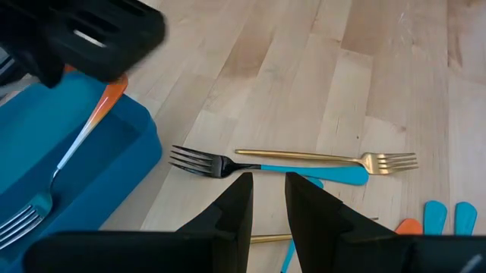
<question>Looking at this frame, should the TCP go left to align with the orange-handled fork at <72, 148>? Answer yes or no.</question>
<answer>Yes.</answer>
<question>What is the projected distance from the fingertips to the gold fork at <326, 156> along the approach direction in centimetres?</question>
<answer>14.6 centimeters.</answer>
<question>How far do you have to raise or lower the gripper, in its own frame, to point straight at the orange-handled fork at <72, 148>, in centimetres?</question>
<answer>Down by 3.5 centimeters.</answer>
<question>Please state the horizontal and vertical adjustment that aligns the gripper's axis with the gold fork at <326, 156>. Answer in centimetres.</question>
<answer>Right by 7.7 centimeters, then down by 5.3 centimeters.</answer>
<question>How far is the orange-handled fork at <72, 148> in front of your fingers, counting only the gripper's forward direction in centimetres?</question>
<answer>12.4 centimeters.</answer>
